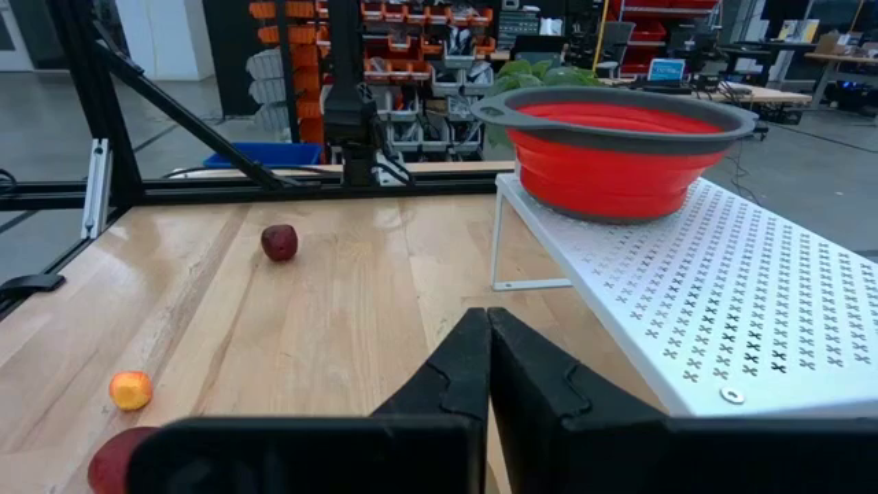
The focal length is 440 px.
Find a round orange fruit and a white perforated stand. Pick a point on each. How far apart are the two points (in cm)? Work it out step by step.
Round orange fruit: at (129, 384), depth ≈ 34.0 cm
White perforated stand: at (733, 301), depth ≈ 26.2 cm
Gap in the image plane ≈ 42.4 cm
Depth gap = 34.0 - 26.2 = 7.8 cm
Total distance = sqrt(gap in the image plane^2 + depth gap^2) = sqrt(42.4^2 + 7.8^2) = 43.1 cm
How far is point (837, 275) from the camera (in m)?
0.292
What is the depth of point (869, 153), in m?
4.363
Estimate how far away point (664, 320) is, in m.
0.243
